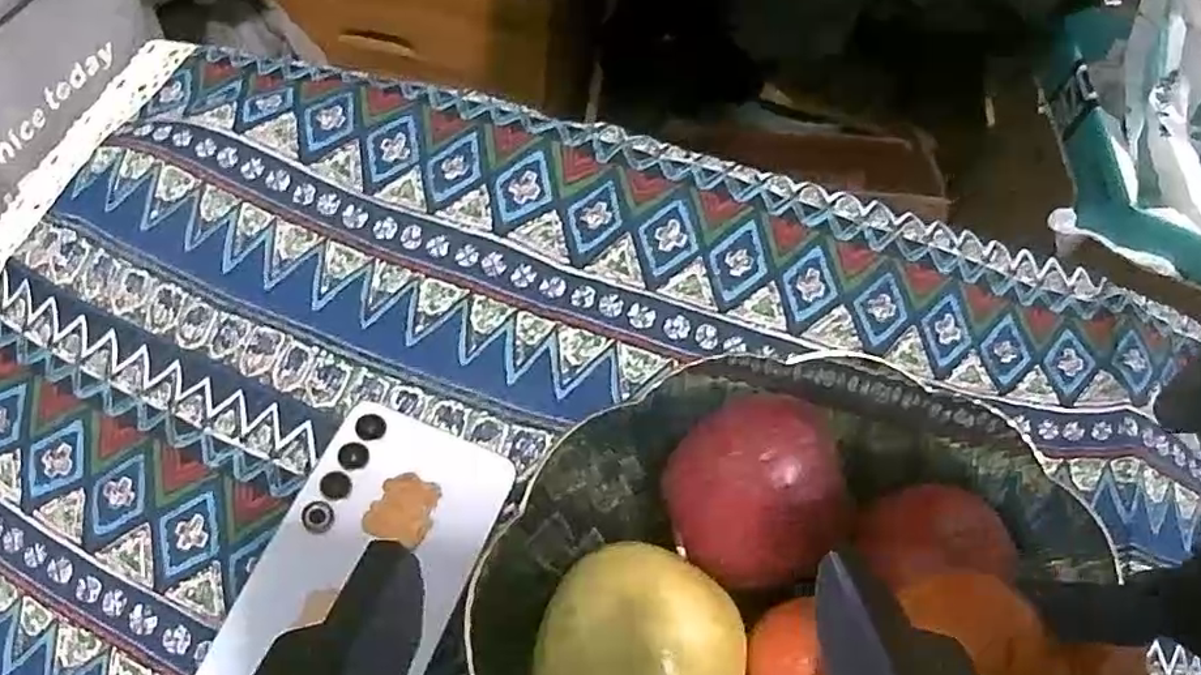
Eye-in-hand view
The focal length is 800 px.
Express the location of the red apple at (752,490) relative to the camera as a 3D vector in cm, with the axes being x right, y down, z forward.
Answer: (4.5, 4.6, 25.3)
